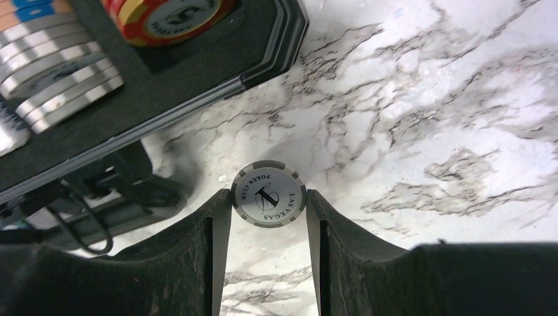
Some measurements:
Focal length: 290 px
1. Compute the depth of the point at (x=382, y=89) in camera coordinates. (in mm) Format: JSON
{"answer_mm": 142}
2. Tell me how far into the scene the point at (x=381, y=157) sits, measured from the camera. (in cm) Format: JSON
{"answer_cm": 16}
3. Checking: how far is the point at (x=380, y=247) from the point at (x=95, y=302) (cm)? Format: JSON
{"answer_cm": 6}
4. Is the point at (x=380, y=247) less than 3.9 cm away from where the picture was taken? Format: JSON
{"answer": false}
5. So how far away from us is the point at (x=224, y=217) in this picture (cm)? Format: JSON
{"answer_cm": 13}
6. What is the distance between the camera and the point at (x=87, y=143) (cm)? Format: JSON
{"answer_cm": 12}
